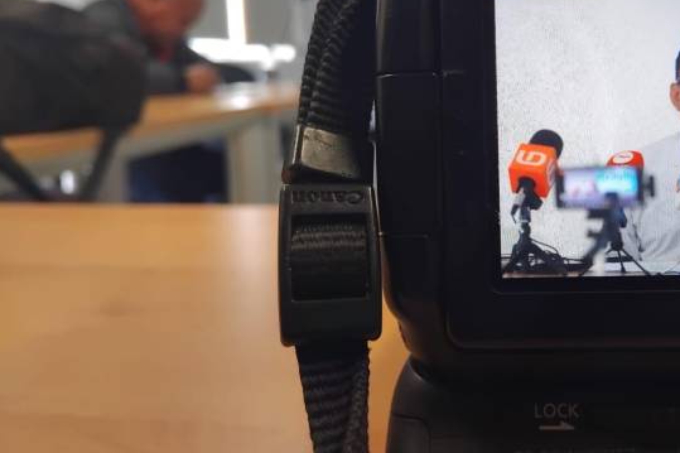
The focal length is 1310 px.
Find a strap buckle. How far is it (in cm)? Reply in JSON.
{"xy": [328, 264], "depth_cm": 19.0}
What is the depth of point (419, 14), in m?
0.187
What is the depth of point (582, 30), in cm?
19.0
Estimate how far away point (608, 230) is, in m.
0.192
